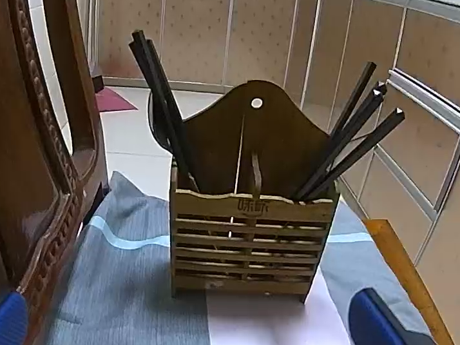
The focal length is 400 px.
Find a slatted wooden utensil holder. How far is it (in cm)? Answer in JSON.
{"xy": [238, 238], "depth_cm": 34.0}
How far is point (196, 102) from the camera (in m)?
2.154
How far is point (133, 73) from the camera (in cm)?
227.9
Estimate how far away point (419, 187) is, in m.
0.879
